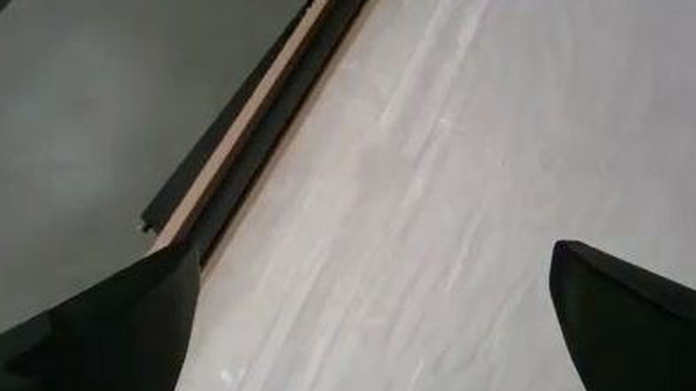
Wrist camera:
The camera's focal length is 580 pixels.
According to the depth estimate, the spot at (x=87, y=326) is 6.9 cm from the camera.
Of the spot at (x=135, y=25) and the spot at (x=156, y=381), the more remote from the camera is the spot at (x=135, y=25).
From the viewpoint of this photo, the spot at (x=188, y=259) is 9.9 cm away.
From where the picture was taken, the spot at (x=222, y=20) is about 145.9 cm away.
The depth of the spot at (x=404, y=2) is 42.1 cm.
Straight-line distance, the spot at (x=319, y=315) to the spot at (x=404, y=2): 23.7 cm.
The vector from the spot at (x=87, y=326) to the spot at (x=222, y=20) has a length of 149.8 cm.
